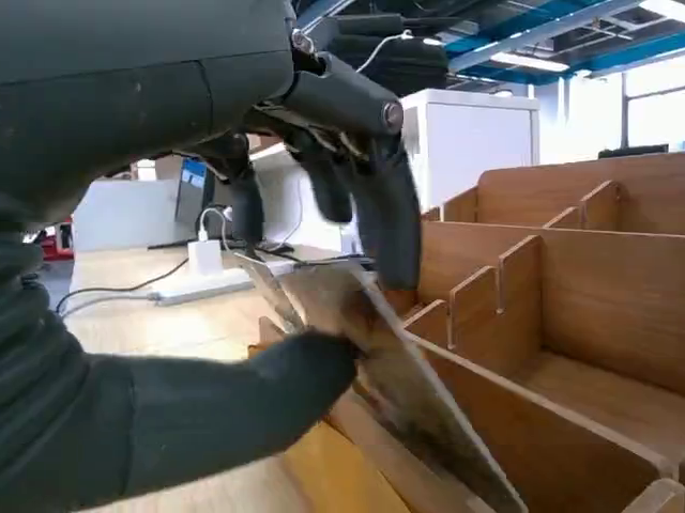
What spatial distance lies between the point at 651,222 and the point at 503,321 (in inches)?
3.08

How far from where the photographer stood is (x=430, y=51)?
721mm

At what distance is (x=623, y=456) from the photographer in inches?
3.29

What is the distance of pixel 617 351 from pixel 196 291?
22.71 inches

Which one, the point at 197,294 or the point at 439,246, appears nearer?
the point at 439,246

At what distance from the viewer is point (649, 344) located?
15.3 centimetres

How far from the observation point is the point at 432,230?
25.5 centimetres

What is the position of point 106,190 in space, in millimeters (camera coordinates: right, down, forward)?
(-827, -231, 1659)

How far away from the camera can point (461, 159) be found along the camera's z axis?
1.892ft

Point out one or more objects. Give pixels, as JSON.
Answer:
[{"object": "card", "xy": [395, 374]}]

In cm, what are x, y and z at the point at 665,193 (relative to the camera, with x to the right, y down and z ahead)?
(13.2, -2.6, 18.4)

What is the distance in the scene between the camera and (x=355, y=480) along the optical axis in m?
0.145

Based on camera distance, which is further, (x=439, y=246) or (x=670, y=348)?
(x=439, y=246)

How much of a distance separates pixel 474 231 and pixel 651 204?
0.075 meters

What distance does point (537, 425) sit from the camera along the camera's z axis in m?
0.102

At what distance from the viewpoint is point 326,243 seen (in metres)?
1.229

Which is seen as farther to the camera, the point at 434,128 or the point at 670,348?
the point at 434,128

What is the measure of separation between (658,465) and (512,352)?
0.109m
